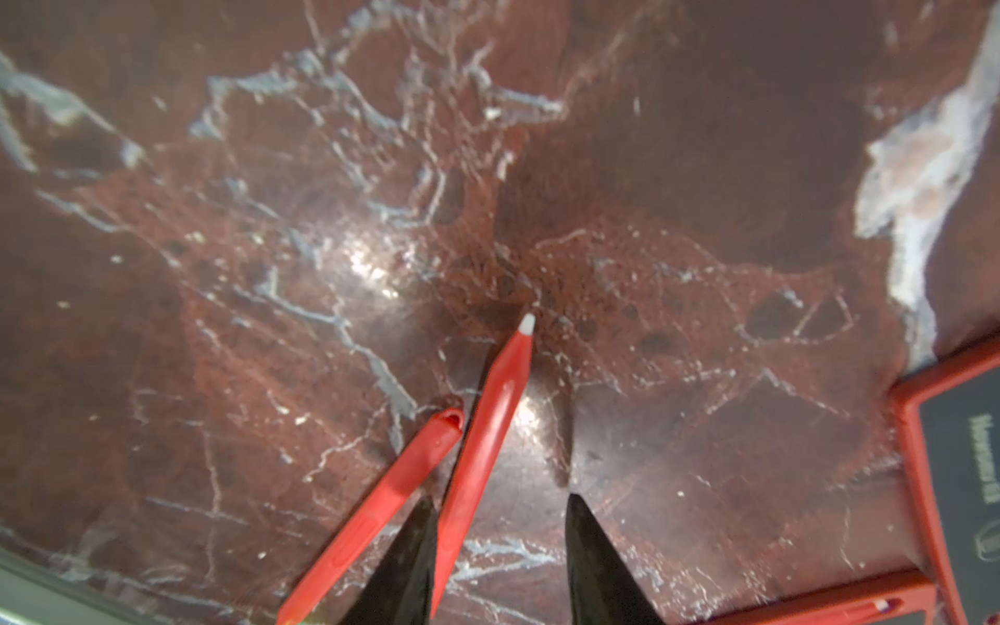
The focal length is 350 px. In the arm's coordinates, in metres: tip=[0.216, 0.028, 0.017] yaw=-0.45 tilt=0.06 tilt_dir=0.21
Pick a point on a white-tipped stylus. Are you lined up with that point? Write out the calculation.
White-tipped stylus: pixel (487, 422)
Where the gripper would land: (498, 489)
Offset right in the image ≈ -0.003 m
Offset up in the image ≈ 0.026 m
Image right, in the arm's axes = (cos(yaw), sin(yaw)) = (cos(-0.45), sin(-0.45)) = (0.900, -0.435)
Image up, in the arm's axes = (-sin(yaw), cos(yaw)) = (0.435, 0.900)
Move = offset right · image right + offset up · image up = -0.003 · (0.900, -0.435) + 0.026 · (0.435, 0.900) = (0.009, 0.025) m
Target = tip + move = (0.216, 0.028) + (0.009, 0.025) = (0.225, 0.053) m
Length of the move = √(0.009² + 0.025²) = 0.027 m
Lined up (within 0.02 m)? 0.027 ≥ 0.02, so no
